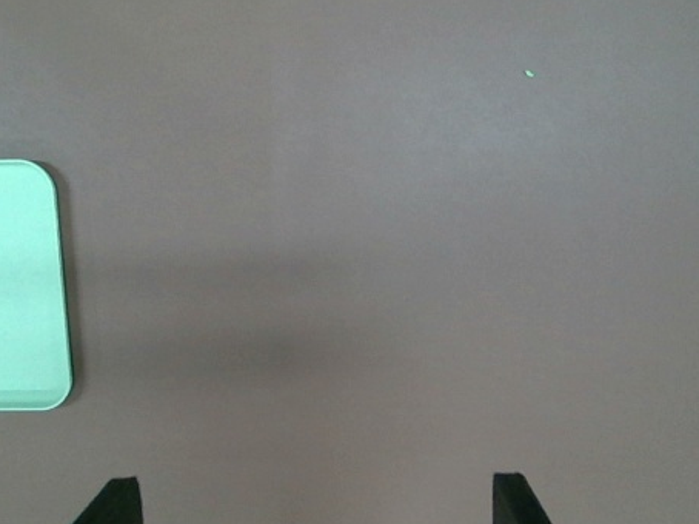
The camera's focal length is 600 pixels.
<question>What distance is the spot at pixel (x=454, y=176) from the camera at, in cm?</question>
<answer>59.9 centimeters</answer>
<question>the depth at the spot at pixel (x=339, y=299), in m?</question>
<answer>0.622 meters</answer>
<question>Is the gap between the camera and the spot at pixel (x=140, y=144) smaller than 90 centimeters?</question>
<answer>yes</answer>
